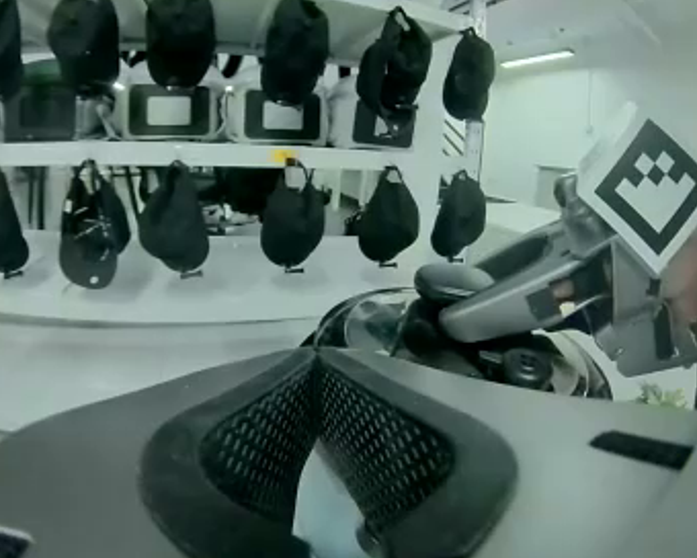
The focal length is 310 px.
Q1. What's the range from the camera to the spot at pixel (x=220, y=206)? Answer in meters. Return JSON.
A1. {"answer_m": 1.897}

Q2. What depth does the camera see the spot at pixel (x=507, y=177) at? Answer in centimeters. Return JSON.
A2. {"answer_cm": 436.0}

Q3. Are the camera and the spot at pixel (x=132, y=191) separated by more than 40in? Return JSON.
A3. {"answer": true}

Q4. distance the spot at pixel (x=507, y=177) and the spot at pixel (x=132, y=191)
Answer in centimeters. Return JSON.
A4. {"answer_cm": 480.3}

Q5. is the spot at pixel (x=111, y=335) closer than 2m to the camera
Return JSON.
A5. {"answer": true}

